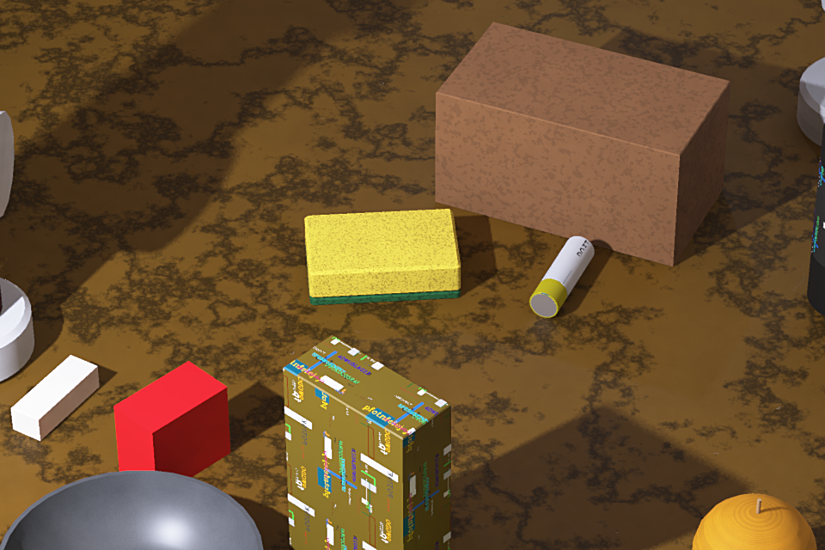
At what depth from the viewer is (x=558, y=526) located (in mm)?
1897

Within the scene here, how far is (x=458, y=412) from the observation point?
6.509 ft

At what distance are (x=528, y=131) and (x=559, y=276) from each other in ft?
0.349

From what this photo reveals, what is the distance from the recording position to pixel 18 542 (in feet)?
6.016

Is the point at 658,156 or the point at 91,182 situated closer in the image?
the point at 658,156

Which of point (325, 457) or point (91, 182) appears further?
point (91, 182)

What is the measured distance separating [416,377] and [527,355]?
7.8cm

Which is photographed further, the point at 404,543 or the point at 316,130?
the point at 316,130

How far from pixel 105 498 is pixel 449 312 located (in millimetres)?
313

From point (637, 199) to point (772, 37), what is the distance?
0.309 metres

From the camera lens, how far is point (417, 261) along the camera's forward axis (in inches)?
81.31

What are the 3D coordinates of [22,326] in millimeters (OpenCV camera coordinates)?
(-259, 34, 2005)

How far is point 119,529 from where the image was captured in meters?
1.873

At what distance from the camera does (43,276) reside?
2.101m

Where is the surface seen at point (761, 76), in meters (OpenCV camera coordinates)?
(0.266, -0.151, 2.294)

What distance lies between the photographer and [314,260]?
206.7 centimetres

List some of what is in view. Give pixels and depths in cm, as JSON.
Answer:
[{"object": "sponge", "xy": [382, 257], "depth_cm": 206.9}, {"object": "battery", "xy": [561, 277], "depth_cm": 206.6}]

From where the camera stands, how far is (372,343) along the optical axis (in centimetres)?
204.2
